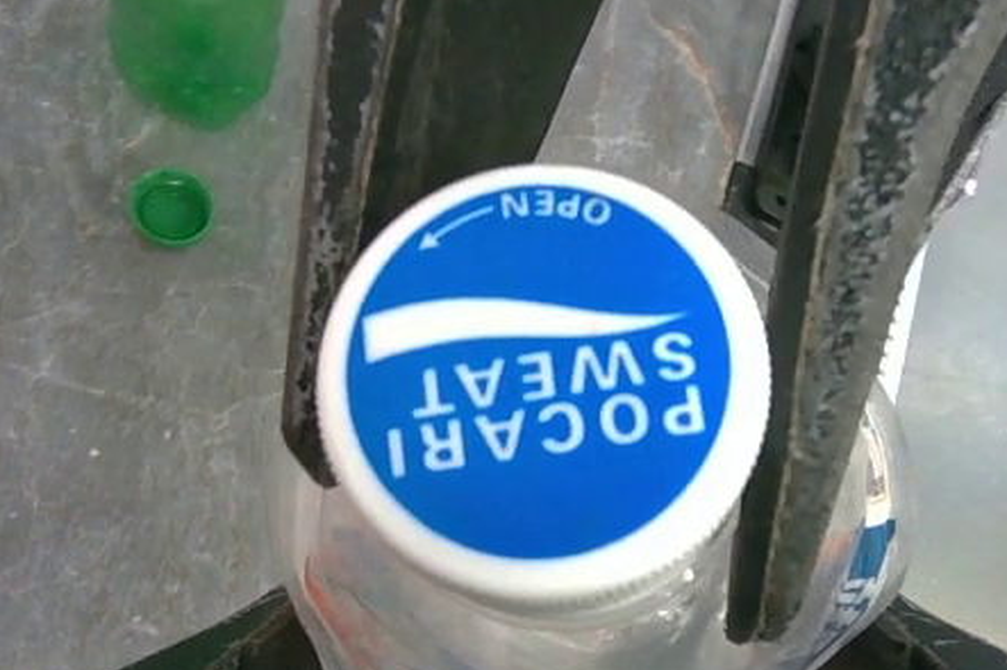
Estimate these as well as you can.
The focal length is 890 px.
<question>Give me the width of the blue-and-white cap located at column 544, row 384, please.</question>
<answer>roughly 29 millimeters</answer>
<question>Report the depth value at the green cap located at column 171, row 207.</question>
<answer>Somewhere near 352 millimeters.</answer>
